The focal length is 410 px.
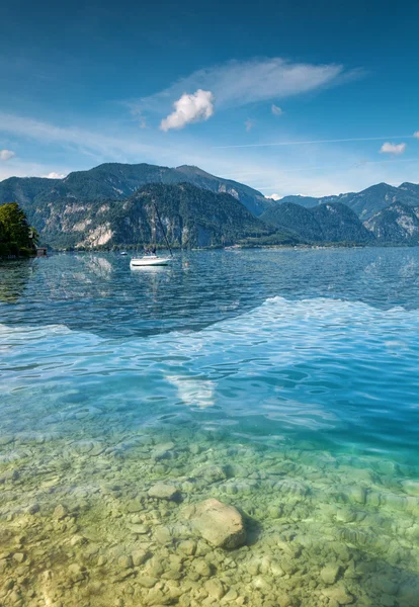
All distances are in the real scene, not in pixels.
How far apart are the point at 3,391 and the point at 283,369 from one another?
36.8 ft

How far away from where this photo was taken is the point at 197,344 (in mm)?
22906

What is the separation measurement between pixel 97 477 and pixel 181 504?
2.20 m

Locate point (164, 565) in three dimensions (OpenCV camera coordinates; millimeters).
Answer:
(-717, 4167, 6555)

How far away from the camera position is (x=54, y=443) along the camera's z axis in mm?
10969

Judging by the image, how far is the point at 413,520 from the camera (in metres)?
7.78

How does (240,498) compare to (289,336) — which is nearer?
(240,498)

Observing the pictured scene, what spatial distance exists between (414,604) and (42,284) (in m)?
63.0

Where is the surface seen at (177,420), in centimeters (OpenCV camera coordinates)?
(-98, 359, 1266)

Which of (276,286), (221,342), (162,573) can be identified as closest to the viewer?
(162,573)

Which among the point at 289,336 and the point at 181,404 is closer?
the point at 181,404

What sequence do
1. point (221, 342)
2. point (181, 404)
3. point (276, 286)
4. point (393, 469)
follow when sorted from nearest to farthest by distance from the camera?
1. point (393, 469)
2. point (181, 404)
3. point (221, 342)
4. point (276, 286)

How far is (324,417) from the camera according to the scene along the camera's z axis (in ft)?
42.3

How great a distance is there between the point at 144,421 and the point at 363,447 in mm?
6308

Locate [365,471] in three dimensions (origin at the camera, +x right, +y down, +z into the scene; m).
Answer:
(3.64, 3.92, 9.58)

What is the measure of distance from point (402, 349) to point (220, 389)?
10847mm

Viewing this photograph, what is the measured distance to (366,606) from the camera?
5.75 meters

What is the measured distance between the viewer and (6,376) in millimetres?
17000

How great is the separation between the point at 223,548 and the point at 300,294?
41437mm

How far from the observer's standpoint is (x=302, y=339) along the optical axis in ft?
77.5

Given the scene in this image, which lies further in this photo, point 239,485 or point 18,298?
point 18,298

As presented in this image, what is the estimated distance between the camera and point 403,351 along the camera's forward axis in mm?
20438

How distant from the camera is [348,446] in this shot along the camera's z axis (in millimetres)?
10938
